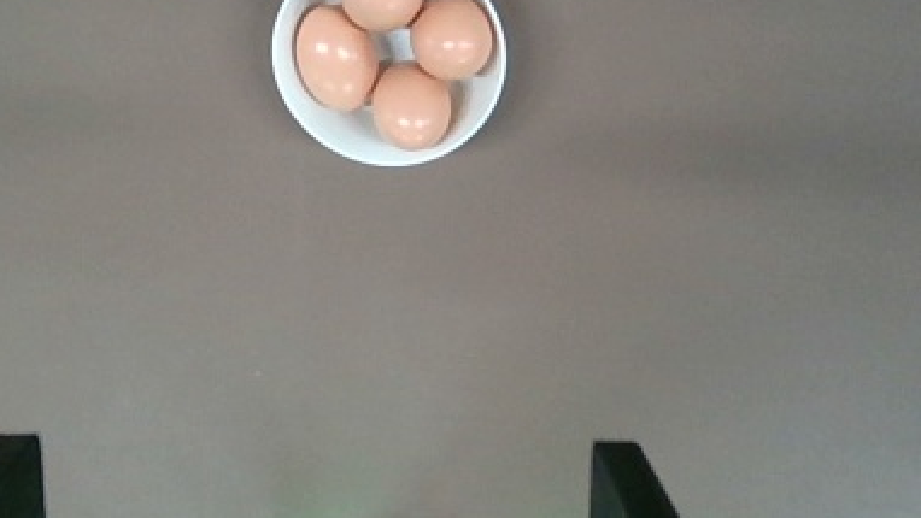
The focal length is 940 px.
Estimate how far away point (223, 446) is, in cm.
64.4
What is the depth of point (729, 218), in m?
0.539
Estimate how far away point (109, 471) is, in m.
0.664
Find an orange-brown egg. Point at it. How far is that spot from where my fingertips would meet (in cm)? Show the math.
Where the fingertips would meet: at (325, 461), depth ≈ 16.4 cm
Orange-brown egg: at (336, 51), depth ≈ 48.1 cm
Forward = object depth − fingertip depth = 48.1 − 16.4 = 31.7 cm
Right of the fingertips ≈ -1.5 cm
Down from the fingertips ≈ -9.6 cm
Distance = √(forward² + right² + down²) = √(31.7² + (-1.5)² + (-9.6)²) = 33.2 cm
